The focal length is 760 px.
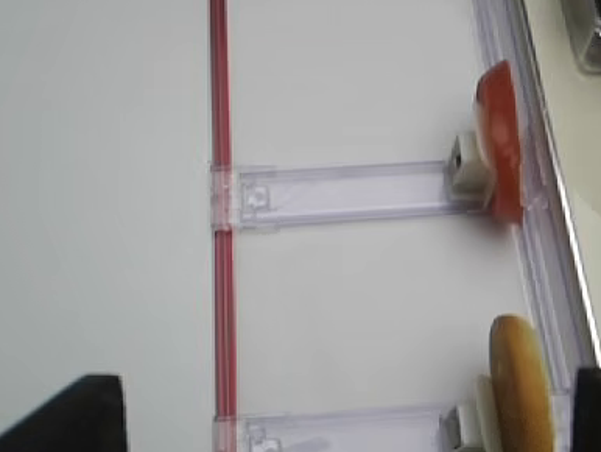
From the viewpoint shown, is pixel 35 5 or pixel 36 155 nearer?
pixel 36 155

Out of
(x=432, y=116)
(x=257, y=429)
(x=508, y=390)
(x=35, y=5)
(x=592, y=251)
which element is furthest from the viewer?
(x=35, y=5)

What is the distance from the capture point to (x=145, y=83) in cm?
46.5

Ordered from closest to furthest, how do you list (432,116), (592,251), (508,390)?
(508,390) < (592,251) < (432,116)

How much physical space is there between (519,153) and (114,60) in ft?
0.818

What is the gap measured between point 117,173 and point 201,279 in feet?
0.270

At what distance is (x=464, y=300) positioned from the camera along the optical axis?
39.9 cm

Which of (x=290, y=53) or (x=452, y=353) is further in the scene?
(x=290, y=53)

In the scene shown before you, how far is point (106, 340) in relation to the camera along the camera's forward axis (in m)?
0.400

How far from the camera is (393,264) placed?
410mm

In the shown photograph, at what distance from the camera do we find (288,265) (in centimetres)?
41.2

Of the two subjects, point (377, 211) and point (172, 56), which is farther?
point (172, 56)

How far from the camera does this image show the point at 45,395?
0.390 m

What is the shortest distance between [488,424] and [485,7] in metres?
0.274

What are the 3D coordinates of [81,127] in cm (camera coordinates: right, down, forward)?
(-12.6, -5.7, 45.4)

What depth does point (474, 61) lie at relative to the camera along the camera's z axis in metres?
0.462

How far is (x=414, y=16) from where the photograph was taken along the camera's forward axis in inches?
18.81

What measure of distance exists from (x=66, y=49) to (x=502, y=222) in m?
0.280

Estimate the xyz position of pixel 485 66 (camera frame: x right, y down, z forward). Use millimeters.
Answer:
(112, -97, 460)

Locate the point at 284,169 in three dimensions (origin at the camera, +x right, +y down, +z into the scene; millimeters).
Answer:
(-9, -32, 437)

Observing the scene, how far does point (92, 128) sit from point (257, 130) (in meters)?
0.095

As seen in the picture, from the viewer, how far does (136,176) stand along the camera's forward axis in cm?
43.9

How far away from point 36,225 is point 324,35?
7.99 inches
